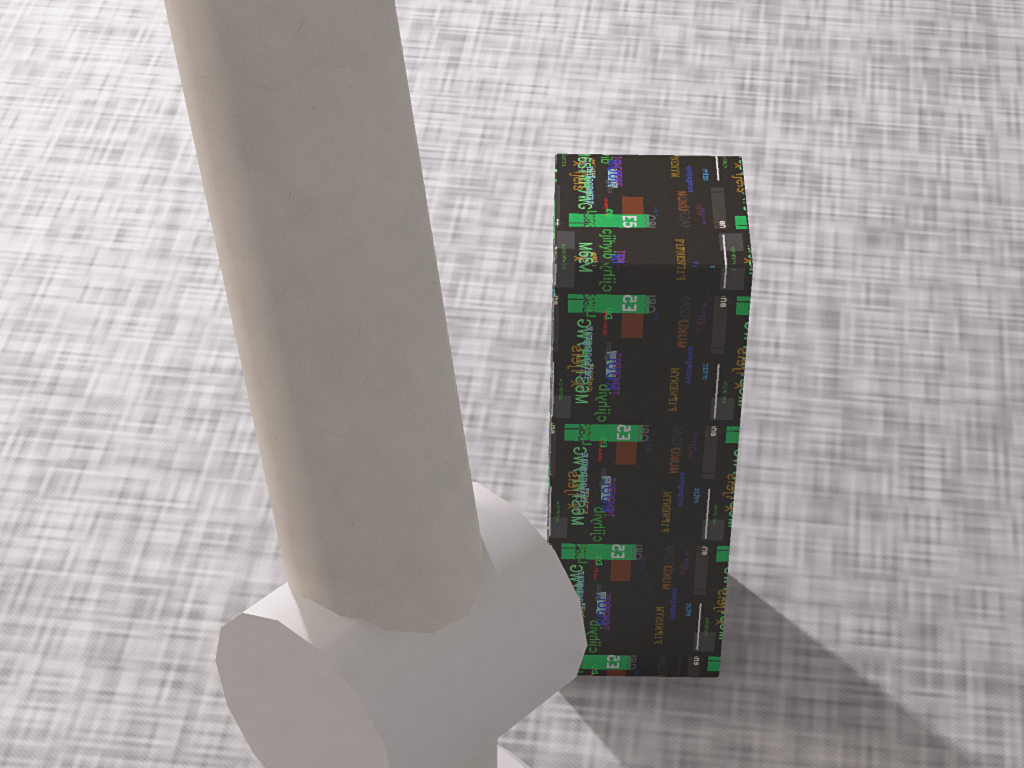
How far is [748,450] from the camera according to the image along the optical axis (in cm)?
115.9

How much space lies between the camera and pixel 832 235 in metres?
1.292

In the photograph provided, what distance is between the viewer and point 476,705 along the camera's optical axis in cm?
84.4

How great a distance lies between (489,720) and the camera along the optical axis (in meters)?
0.852

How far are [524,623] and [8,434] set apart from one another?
0.393m

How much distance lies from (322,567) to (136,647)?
0.850ft

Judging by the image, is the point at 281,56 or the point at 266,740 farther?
the point at 266,740

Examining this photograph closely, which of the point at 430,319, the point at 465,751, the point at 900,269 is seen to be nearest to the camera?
the point at 430,319

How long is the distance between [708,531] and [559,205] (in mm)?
148

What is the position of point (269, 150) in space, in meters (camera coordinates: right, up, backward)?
(-0.071, 0.068, -0.737)

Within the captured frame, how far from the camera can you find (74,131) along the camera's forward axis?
4.470 feet

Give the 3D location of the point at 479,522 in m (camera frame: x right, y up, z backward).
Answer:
(-0.011, -0.048, -0.865)

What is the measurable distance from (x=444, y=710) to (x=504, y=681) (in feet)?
0.093

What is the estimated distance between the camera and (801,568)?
1.097 metres

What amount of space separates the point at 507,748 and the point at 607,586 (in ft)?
0.252

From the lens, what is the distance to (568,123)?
1372 millimetres

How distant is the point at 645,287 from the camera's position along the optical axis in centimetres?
91.8

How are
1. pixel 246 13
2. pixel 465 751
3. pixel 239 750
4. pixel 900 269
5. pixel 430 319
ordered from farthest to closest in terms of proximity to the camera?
pixel 900 269 → pixel 239 750 → pixel 465 751 → pixel 430 319 → pixel 246 13

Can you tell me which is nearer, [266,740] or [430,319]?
[430,319]

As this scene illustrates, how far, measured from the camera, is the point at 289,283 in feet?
2.498

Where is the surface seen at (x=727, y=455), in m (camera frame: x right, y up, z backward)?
(0.083, -0.028, -0.968)

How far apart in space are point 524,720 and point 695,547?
0.337 feet

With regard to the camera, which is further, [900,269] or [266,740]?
[900,269]
